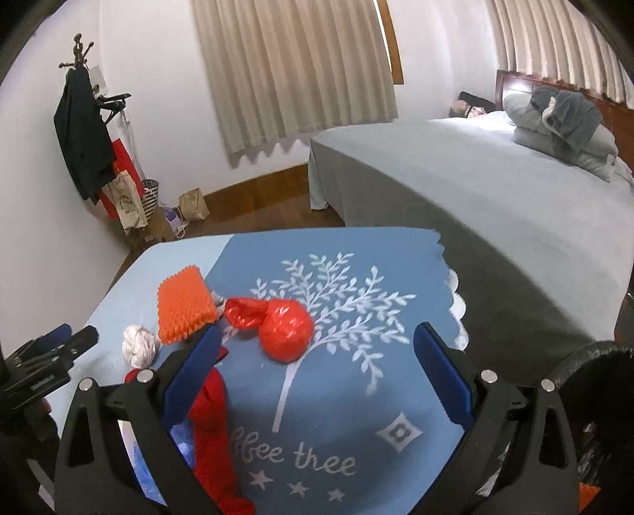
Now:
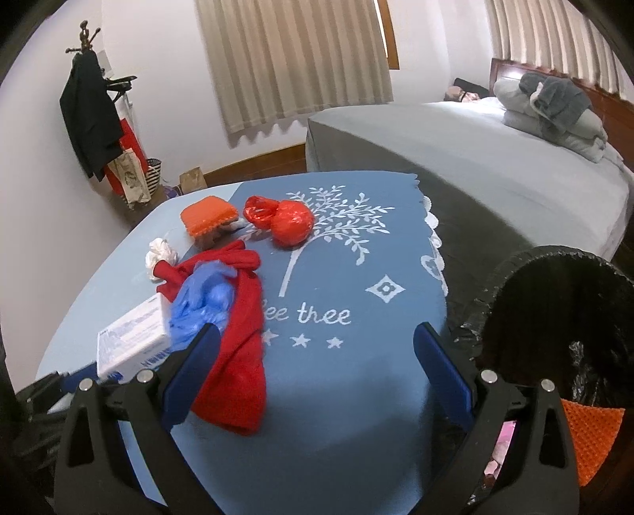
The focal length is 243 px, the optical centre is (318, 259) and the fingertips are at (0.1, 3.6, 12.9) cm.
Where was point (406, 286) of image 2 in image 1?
[424, 429]
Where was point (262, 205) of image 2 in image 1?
[246, 307]
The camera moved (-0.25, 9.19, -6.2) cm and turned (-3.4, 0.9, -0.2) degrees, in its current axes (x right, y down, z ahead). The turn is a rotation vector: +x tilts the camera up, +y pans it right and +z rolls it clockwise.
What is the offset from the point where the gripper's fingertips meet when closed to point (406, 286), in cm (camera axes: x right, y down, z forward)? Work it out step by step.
Same point in image 1: (424, 429)
Lens distortion: too large to triangulate
Depth by eye ≈ 20.6 cm
Right of the camera ≈ 7.8 cm
Down from the camera ≈ 2.4 cm
Offset = (right, down, depth) - fingertips = (7.8, 2.4, 20.6) - (0.1, 3.6, 12.9) = (7.7, -1.2, 7.7) cm
Between the fingers? no
